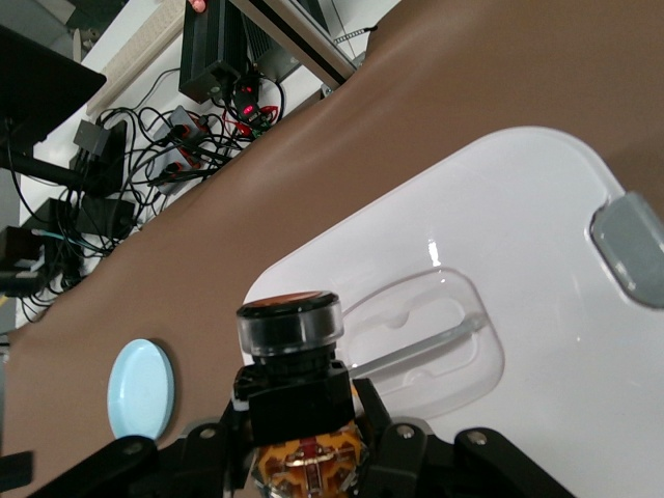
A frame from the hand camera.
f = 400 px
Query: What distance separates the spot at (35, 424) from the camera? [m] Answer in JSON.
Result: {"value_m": 0.92}
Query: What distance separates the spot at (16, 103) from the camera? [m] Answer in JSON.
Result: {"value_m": 0.75}
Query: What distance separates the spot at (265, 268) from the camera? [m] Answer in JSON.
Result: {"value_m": 0.59}
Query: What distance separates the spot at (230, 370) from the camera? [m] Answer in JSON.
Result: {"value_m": 0.60}
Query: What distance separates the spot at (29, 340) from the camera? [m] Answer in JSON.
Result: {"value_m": 1.01}
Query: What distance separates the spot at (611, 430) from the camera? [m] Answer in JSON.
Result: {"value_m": 0.22}
